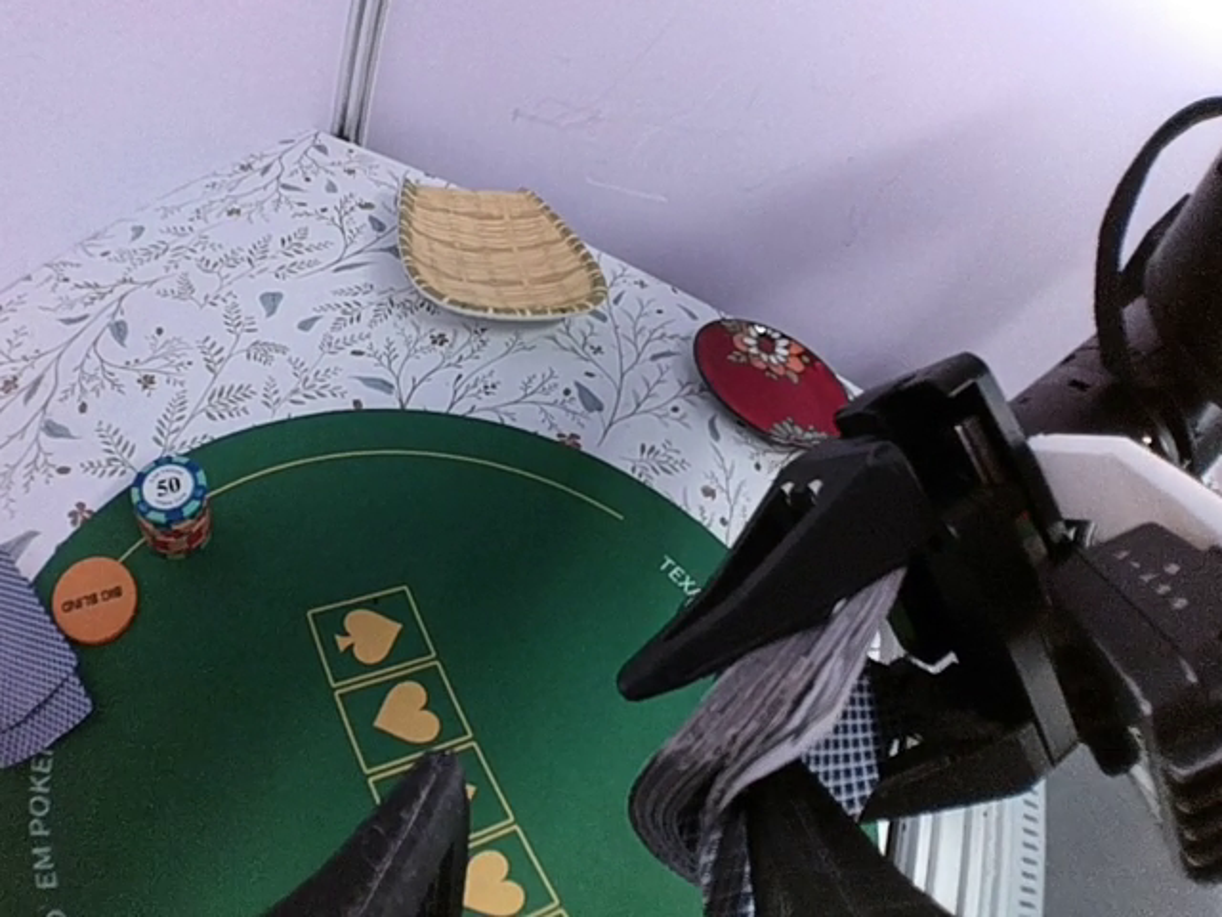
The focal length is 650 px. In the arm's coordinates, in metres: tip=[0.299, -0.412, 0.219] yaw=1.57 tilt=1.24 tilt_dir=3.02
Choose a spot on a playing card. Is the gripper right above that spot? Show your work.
Playing card: pixel (69, 705)
Where the gripper would land: (451, 885)
Error right in the image ≈ -0.191 m
Error up in the image ≈ 0.035 m
Image right, in the arm's axes = (cos(yaw), sin(yaw)) = (cos(1.57), sin(1.57)) = (0.001, 1.000)
Image up, in the arm's axes = (-sin(yaw), cos(yaw)) = (-1.000, 0.001)
Move = error right * image right + error up * image up = -0.191 * (0.001, 1.000) + 0.035 * (-1.000, 0.001) = (-0.035, -0.191) m
Target = tip + move = (0.299, -0.412) + (-0.035, -0.191) = (0.264, -0.603) m
Distance to move = sqrt((-0.035)^2 + (-0.191)^2) = 0.194 m
Lined up (within 0.02 m)? 0.194 >= 0.02, so no
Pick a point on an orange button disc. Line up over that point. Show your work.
Orange button disc: pixel (96, 591)
Where the gripper would land: (451, 885)
Error right in the image ≈ -0.203 m
Error up in the image ≈ 0.097 m
Image right, in the arm's axes = (cos(yaw), sin(yaw)) = (cos(1.57), sin(1.57)) = (0.001, 1.000)
Image up, in the arm's axes = (-sin(yaw), cos(yaw)) = (-1.000, 0.001)
Move = error right * image right + error up * image up = -0.203 * (0.001, 1.000) + 0.097 * (-1.000, 0.001) = (-0.097, -0.203) m
Target = tip + move = (0.299, -0.412) + (-0.097, -0.203) = (0.202, -0.615) m
Distance to move = sqrt((-0.097)^2 + (-0.203)^2) = 0.225 m
Lined up to begin with (within 0.02 m)? 0.225 >= 0.02, so no
